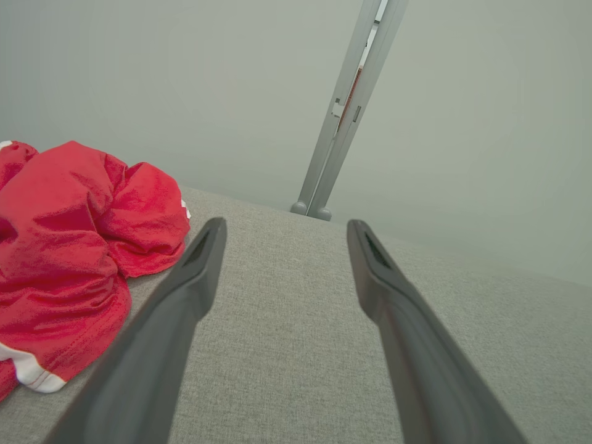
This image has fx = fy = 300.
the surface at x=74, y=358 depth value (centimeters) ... 18
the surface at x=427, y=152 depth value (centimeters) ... 71
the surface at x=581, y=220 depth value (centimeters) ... 81
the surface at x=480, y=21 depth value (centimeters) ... 58
